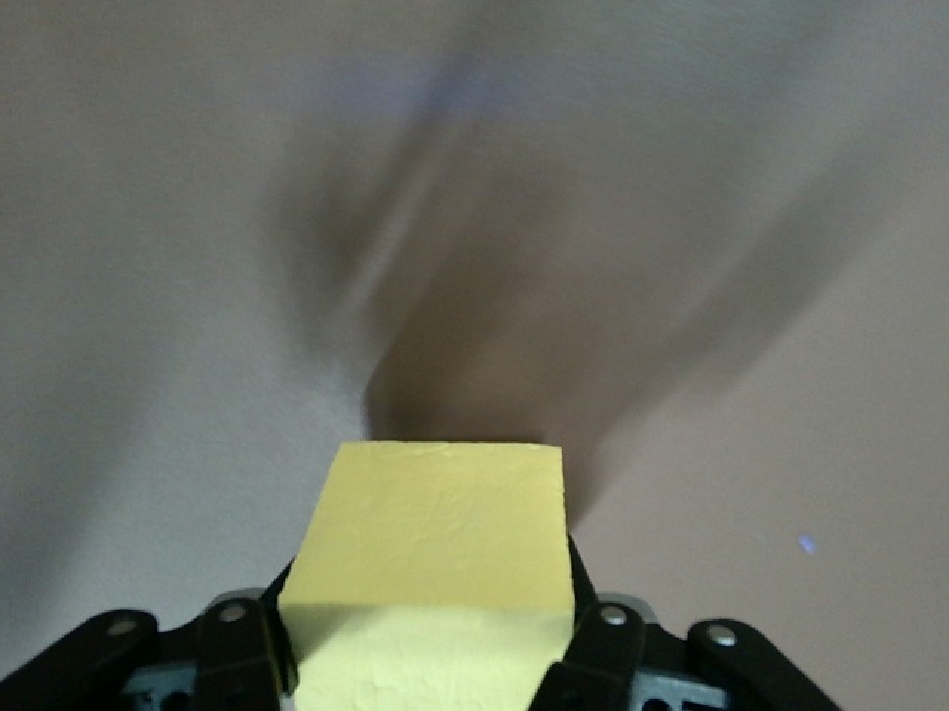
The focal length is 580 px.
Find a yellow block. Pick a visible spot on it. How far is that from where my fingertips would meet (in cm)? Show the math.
Where the fingertips would meet: pixel (443, 578), depth ≈ 16.4 cm
Yellow block: pixel (426, 599), depth ≈ 10.9 cm
Ahead = object depth - fingertip depth = 10.9 - 16.4 = -5.5 cm
Right of the fingertips ≈ 0.0 cm
Down from the fingertips ≈ -1.7 cm
Distance = sqrt(ahead^2 + right^2 + down^2) = sqrt((-5.5)^2 + 0.0^2 + (-1.7)^2) = 5.8 cm
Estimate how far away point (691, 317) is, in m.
0.16
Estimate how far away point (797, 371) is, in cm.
16.4
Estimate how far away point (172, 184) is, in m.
0.15
